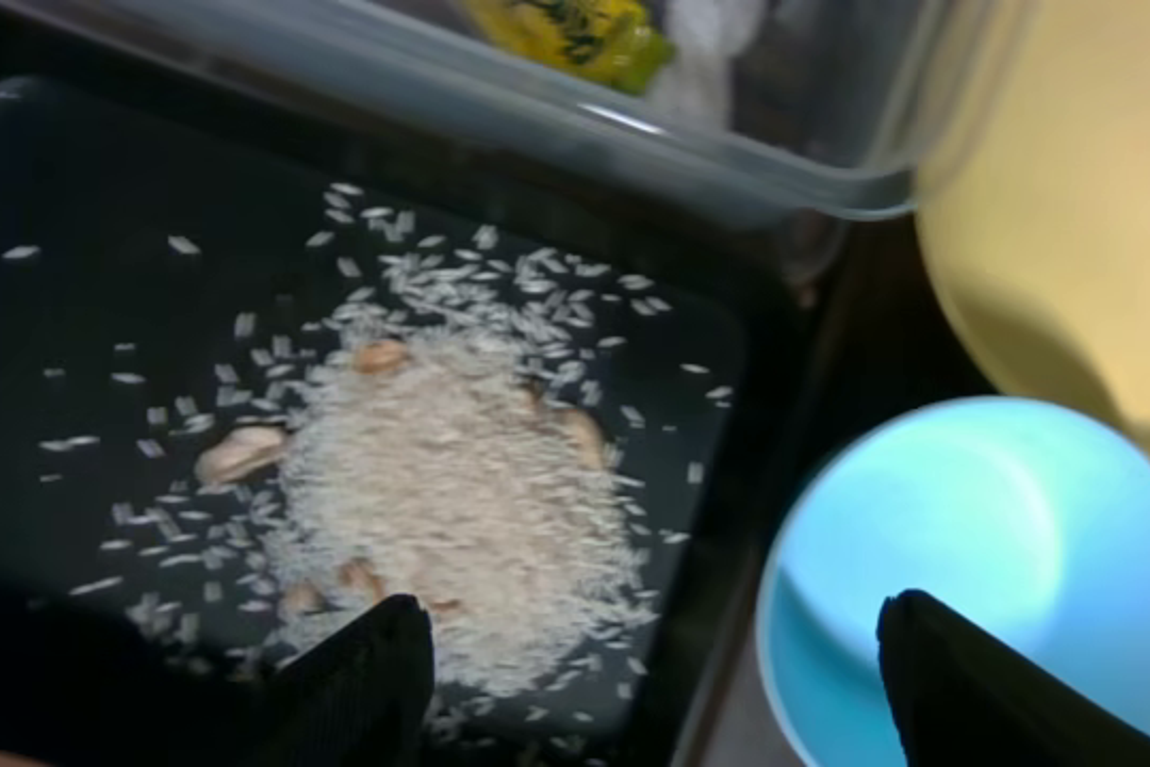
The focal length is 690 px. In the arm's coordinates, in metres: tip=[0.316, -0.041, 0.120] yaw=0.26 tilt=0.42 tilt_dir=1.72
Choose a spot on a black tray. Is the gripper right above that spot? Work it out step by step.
Black tray: pixel (75, 716)
Where the gripper would land: (628, 475)
Error right in the picture ≈ -0.179 m
Error up in the picture ≈ -0.081 m
Picture right, in the arm's axes = (cos(yaw), sin(yaw)) = (cos(0.26), sin(0.26)) = (0.966, 0.257)
Picture up, in the arm's axes = (-sin(yaw), cos(yaw)) = (-0.257, 0.966)
Move = error right × picture right + error up × picture up = -0.179 × (0.966, 0.257) + (-0.081) × (-0.257, 0.966) = (-0.152, -0.124) m
New position = tip + move = (0.316, -0.041) + (-0.152, -0.124) = (0.164, -0.165) m
Distance to move = √((-0.152)² + (-0.124)²) = 0.196 m
Lined up (within 0.02 m)? 0.196 ≥ 0.02, so no
